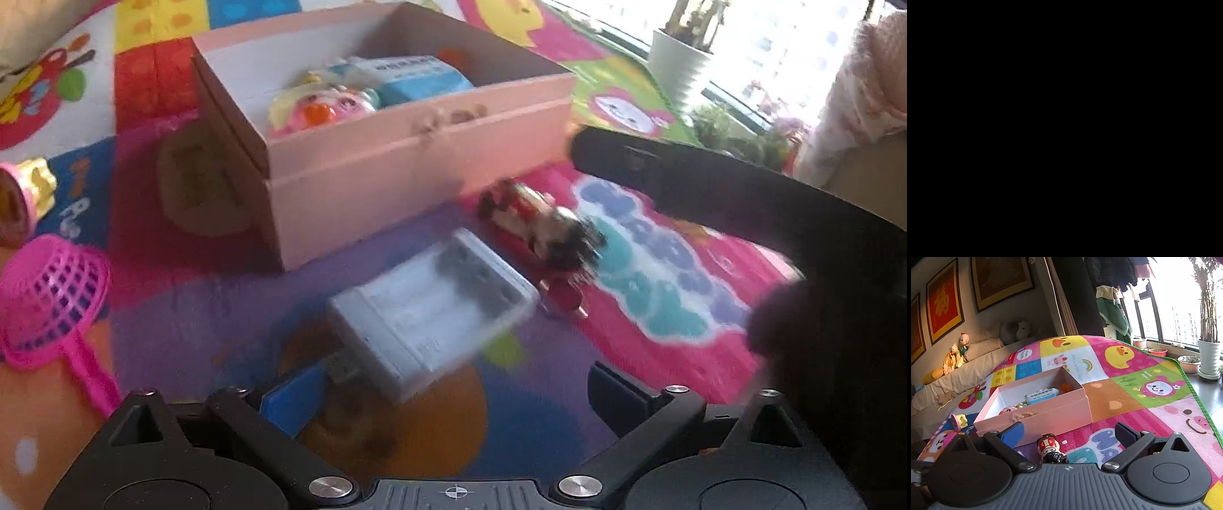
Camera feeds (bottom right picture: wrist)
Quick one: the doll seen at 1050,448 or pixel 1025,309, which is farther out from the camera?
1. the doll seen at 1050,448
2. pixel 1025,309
2.
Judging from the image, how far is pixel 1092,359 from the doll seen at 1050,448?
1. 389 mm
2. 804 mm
1.
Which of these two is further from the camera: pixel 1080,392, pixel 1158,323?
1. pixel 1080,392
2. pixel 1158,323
2.
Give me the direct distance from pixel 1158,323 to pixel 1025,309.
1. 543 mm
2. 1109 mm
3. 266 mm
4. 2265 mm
4.
